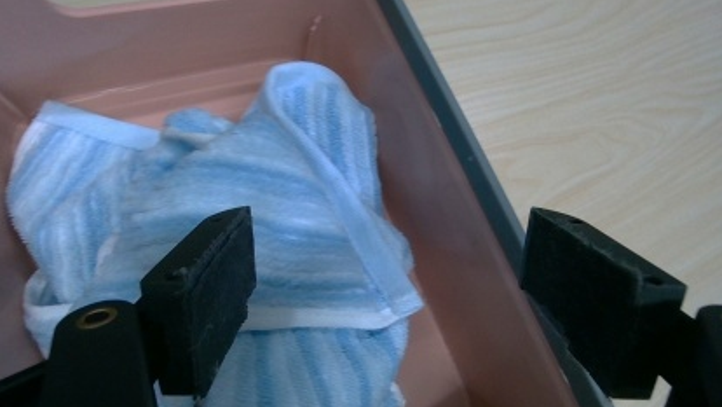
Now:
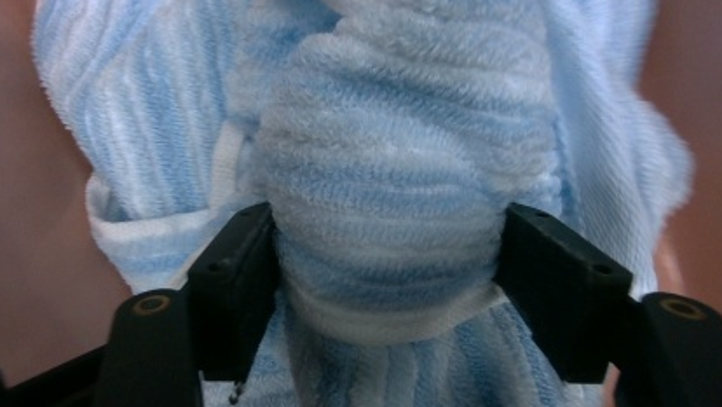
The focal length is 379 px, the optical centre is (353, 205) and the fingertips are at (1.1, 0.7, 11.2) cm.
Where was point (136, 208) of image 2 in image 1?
[64, 295]
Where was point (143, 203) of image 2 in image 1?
[70, 291]
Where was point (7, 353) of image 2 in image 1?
out of view
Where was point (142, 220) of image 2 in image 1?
[67, 303]
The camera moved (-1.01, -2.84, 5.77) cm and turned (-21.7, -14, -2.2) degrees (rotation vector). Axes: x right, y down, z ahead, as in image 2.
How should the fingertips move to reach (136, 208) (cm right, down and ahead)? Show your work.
In image 1: (64, 295)
Lens distortion: small
Without the rotation = (64, 295) rotated by (21.7, 14, 2.2) degrees = (192, 139)
Disparity in y = 139 - 208 = -69 px
Pixels from centre = 139 - 205 = -66 px
Depth = (focal length · move down - pixels from centre · move ahead) / disparity = (379 · (-2.84) - (-66) · 5.77) / (-69) = (-1076.36 - (-380.82)) / (-69) = -695.54 / (-69) = 10.1 cm
Right of the camera = (x - centre x) · depth / focal length = (136 - 353) · 10.1 / 379 = -5.8 cm
Down from the camera = (y - centre y) · depth / focal length = (208 - 205) · 10.1 / 379 = 0.1 cm
Offset = (right, down, depth) - fingertips = (-5.8, 0.1, 10.1) - (1.1, 0.7, 11.2) = (-6.9, -0.6, -1.1) cm
Would the fingertips close on that exact spot? no
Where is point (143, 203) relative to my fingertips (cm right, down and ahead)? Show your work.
In image 1: (70, 291)
Lens distortion: small
Without the rotation = (70, 291) rotated by (21.7, 14, 2.2) degrees = (196, 135)
Disparity in y = 135 - 203 = -68 px
Pixels from centre = 135 - 205 = -70 px
Depth = (focal length · move down - pixels from centre · move ahead) / disparity = (379 · (-2.84) - (-70) · 5.77) / (-68) = (-1076.36 - (-403.9)) / (-68) = -672.46 / (-68) = 9.9 cm
Right of the camera = (x - centre x) · depth / focal length = (143 - 353) · 9.9 / 379 = -5.5 cm
Down from the camera = (y - centre y) · depth / focal length = (203 - 205) · 9.9 / 379 = -0.1 cm
Offset = (right, down, depth) - fingertips = (-5.5, -0.1, 9.9) - (1.1, 0.7, 11.2) = (-6.6, -0.8, -1.3) cm
Would the fingertips close on that exact spot? no
